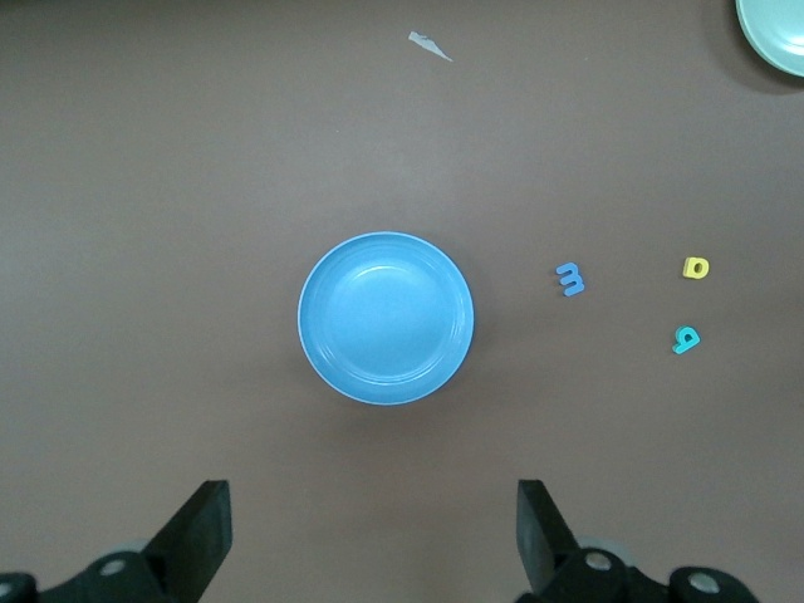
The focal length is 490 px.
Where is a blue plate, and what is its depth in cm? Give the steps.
Position in the image: (386, 314)
Edges: (298, 318), (472, 318)
Size in pixels = 472 - 298 = 174 px
Physical size ≈ 19.6 cm
Depth = focal length * physical size / size in pixels = 490 * 19.6 / 174 = 55.2 cm
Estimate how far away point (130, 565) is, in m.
0.10
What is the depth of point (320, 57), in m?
0.53
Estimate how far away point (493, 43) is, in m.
0.53
